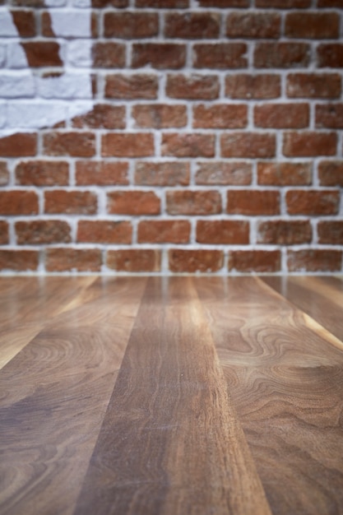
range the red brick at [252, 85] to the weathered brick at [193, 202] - 0.49 metres
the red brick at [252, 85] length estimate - 0.21 metres
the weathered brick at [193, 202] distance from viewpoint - 3.05 metres
